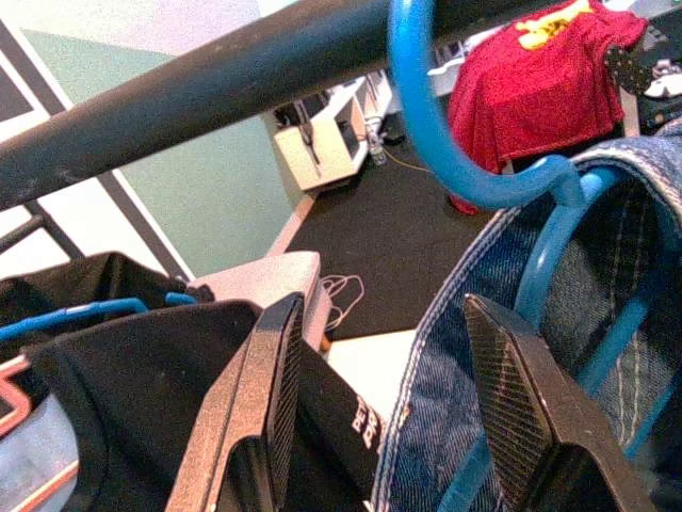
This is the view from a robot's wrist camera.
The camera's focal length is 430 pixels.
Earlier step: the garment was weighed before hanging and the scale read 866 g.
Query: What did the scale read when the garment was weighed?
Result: 866 g
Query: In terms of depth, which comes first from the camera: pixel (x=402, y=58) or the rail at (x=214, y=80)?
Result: Pixel (x=402, y=58)
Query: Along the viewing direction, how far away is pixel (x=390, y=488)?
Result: Around 135 mm
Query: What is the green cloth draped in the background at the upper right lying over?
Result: That draped cloth is red, not green
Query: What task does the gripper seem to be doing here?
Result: Handling clothes on a rack
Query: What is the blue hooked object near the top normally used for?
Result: Hanging up clothes
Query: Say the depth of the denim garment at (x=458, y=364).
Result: Around 142 mm
